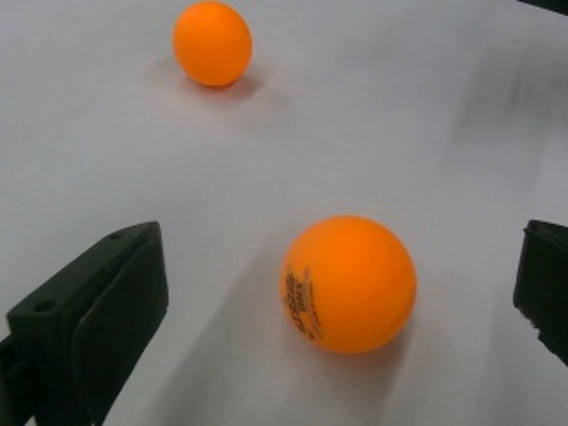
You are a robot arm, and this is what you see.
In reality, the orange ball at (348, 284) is 3.7 cm wide.
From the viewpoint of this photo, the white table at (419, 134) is 20.3 cm away.
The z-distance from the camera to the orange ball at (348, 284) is 9.7 cm.
